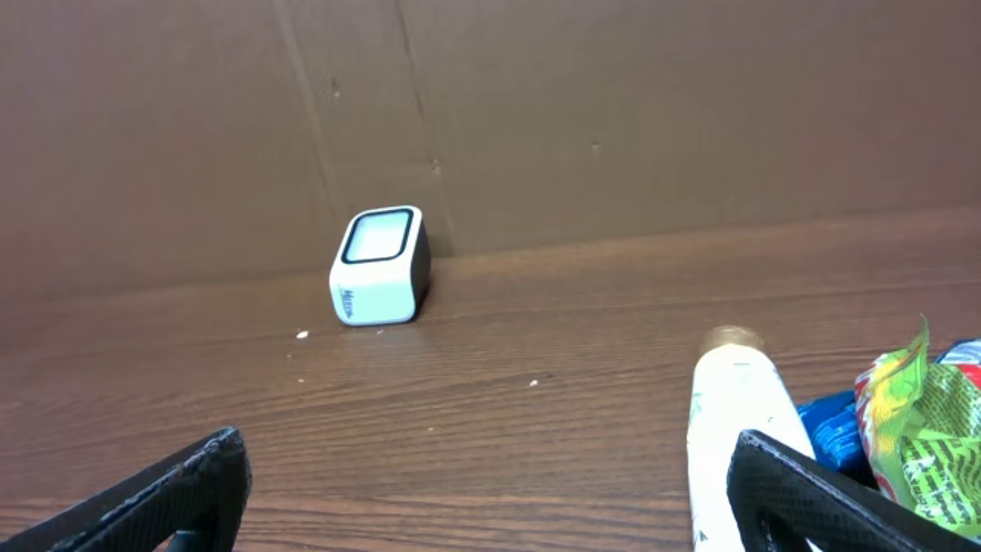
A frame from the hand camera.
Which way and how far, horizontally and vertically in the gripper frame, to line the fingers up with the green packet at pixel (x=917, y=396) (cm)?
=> Right 19.6 centimeters and down 7.3 centimeters.
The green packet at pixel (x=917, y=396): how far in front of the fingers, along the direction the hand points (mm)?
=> 111 millimeters.
